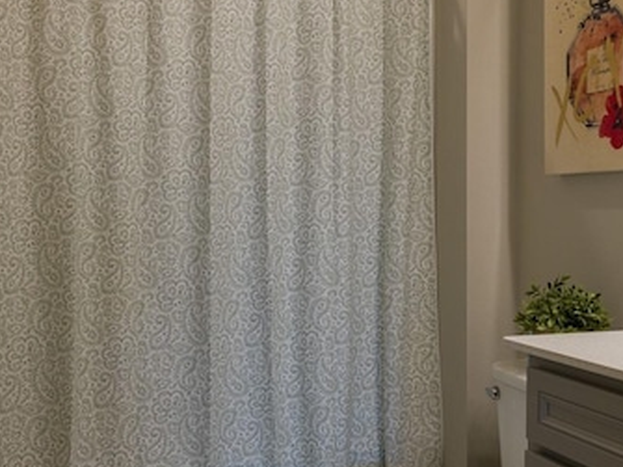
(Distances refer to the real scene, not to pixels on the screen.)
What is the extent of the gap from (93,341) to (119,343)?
0.22ft

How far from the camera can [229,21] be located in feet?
8.23

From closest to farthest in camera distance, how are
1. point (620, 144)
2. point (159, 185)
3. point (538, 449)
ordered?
point (538, 449) → point (620, 144) → point (159, 185)

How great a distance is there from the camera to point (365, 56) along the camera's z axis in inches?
102

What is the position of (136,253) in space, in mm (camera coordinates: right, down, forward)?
(-462, 57, 2440)

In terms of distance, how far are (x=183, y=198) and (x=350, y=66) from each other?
61 cm

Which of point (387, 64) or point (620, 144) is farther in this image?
point (387, 64)

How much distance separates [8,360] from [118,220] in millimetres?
454

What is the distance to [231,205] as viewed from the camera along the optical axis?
2.49 meters

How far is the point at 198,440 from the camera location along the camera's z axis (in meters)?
2.50

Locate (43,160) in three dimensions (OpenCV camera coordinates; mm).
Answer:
(-687, -183, 2407)

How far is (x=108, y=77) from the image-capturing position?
7.99 feet

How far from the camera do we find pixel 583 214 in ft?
7.42

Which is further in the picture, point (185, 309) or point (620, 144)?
point (185, 309)

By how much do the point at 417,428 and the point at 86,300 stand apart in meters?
0.99

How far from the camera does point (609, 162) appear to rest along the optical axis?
2.08 meters

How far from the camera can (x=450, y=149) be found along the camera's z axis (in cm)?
263

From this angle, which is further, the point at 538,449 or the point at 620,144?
the point at 620,144

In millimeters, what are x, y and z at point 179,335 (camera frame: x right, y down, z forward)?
(-359, 282, 2476)

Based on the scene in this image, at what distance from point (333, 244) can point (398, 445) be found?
62cm

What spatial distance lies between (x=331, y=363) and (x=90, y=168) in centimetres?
84

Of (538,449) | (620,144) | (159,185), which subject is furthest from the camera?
(159,185)

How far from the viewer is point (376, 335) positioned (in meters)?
2.60
